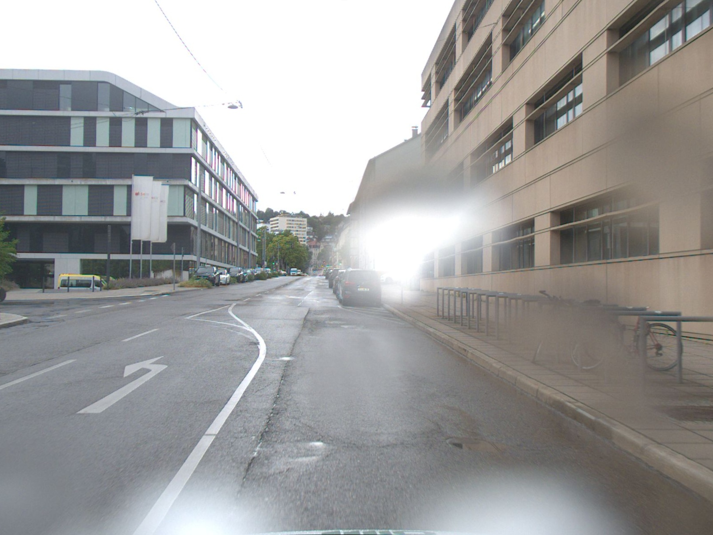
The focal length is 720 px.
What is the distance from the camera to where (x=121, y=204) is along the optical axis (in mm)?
73614

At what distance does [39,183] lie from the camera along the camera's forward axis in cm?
7366

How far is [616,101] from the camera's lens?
1896 centimetres

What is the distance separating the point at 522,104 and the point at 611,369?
1953cm

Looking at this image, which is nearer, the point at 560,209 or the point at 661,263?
the point at 661,263

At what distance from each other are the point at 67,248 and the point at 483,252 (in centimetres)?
5546

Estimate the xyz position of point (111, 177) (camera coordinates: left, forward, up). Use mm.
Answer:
(26064, 76029, 9177)

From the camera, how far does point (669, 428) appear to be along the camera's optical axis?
6.60 meters

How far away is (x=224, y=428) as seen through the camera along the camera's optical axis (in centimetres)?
706

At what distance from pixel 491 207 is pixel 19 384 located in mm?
25817

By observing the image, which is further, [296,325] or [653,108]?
[296,325]

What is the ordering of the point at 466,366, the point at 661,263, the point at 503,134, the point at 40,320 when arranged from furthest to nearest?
the point at 503,134, the point at 40,320, the point at 661,263, the point at 466,366

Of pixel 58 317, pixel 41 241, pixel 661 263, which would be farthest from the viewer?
pixel 41 241

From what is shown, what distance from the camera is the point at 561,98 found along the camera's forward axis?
79.2ft

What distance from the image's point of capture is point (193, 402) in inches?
328

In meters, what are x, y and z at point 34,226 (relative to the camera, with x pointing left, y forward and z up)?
(34.01, 75.34, 4.15)

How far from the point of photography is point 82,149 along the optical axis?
75.7 meters

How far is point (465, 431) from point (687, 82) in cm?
1141

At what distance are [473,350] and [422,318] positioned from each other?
846cm

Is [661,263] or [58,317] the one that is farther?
[58,317]

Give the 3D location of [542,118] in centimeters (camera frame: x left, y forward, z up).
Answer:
(-703, 2727, 535)

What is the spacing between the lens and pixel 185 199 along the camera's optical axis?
7346 centimetres

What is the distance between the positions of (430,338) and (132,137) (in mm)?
66404
